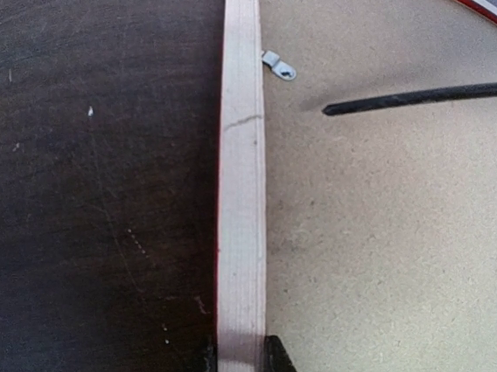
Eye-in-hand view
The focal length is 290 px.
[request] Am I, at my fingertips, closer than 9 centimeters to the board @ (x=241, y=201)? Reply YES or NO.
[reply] YES
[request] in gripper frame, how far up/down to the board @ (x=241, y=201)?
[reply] 4.4 centimeters up
